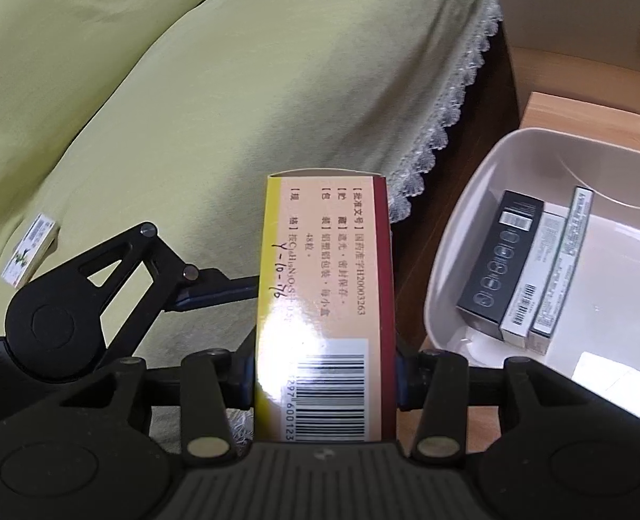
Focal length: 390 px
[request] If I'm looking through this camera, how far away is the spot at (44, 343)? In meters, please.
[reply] 0.123
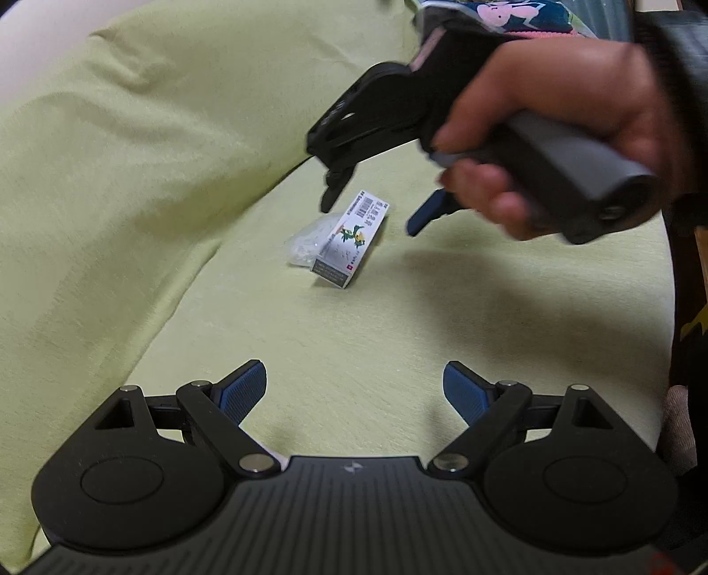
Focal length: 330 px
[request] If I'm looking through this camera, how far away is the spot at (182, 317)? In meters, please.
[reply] 0.401
